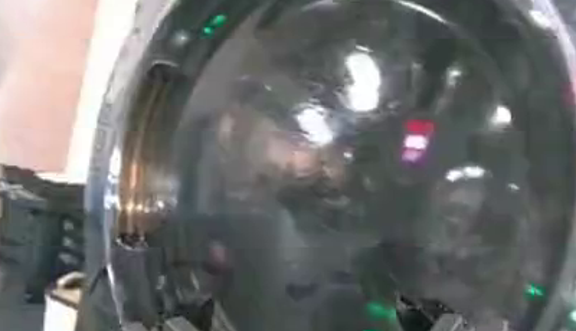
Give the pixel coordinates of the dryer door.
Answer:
(352, 166)

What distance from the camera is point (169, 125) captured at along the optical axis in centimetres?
50.0

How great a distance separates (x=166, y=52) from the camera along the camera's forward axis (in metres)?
0.48

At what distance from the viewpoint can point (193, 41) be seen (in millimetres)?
480

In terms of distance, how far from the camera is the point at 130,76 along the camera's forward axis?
0.49m

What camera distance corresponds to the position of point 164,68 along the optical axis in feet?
1.60
